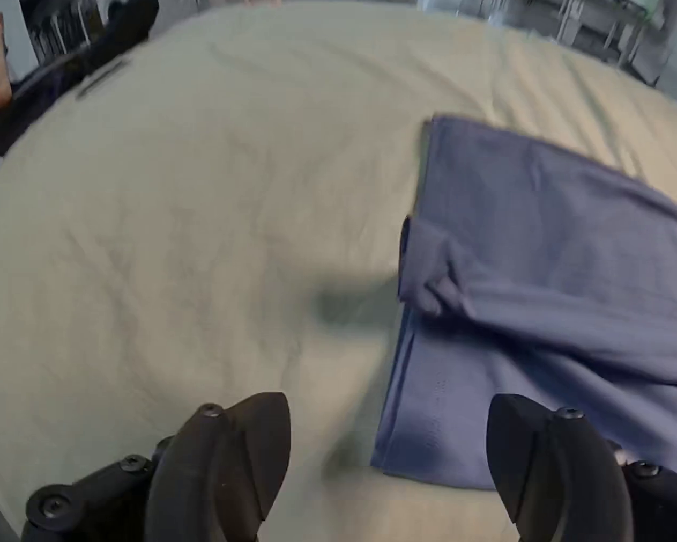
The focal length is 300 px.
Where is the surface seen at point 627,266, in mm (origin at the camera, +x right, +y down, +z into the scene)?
(232, -2, 171)

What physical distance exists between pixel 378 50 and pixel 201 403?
489mm

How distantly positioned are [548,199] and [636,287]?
0.351 ft

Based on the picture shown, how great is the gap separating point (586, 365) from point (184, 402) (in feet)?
0.77

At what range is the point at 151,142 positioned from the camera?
0.29 m

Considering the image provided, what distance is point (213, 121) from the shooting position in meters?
0.30

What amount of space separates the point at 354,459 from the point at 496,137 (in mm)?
295

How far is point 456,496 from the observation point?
0.395 ft

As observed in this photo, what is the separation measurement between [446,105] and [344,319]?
0.27 m

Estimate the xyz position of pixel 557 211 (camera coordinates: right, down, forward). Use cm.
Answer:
(17.8, -4.9, 20.2)

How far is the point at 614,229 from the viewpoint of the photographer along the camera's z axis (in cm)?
18.9

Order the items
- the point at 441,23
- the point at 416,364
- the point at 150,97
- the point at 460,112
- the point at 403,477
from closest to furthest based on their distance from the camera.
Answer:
the point at 403,477 < the point at 416,364 < the point at 460,112 < the point at 150,97 < the point at 441,23

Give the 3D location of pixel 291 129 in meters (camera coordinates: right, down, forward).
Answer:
(-0.049, -0.136, 0.276)

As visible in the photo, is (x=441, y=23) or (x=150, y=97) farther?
(x=441, y=23)

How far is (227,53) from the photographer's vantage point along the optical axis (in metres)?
0.43

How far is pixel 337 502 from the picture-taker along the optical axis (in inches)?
4.94

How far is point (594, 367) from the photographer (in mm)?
131

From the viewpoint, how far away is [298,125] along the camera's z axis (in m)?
0.28

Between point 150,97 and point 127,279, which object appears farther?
point 150,97

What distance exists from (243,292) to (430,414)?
0.428 feet

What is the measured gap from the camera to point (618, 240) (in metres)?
0.18

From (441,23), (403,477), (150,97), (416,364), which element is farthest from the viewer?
(441,23)

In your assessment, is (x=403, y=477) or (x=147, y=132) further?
(x=147, y=132)
